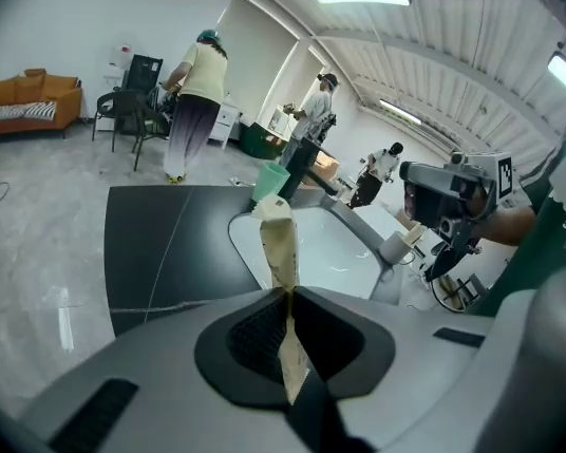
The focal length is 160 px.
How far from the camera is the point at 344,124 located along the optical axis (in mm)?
4391

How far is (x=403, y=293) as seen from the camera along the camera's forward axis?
194.4 cm

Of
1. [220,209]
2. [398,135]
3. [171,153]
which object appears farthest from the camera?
[398,135]

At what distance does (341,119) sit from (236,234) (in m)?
5.512

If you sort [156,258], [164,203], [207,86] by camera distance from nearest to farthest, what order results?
[156,258] → [164,203] → [207,86]

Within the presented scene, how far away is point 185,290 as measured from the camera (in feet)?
0.567

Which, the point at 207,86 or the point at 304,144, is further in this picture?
the point at 207,86

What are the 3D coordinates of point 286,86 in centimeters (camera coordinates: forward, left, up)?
(260.3, -6.7, 292.7)

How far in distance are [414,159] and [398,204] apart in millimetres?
1398

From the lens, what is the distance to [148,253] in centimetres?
17.5

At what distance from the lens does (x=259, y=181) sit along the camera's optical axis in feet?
1.137

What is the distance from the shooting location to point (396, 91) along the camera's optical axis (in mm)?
2187

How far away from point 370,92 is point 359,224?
4.951m

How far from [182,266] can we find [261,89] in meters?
3.576

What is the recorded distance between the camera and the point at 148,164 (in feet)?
4.260

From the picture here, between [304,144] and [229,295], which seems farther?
[304,144]

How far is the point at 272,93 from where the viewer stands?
8.578ft

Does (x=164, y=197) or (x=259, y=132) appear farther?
(x=259, y=132)

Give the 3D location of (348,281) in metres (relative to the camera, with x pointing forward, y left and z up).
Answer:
(0.346, -0.151, -0.129)

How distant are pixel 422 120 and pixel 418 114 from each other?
0.232 meters

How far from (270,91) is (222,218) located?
3587 mm

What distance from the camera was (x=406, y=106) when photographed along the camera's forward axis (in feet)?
8.654

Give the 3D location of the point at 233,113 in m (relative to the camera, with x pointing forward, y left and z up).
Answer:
(2.077, 0.783, 1.752)
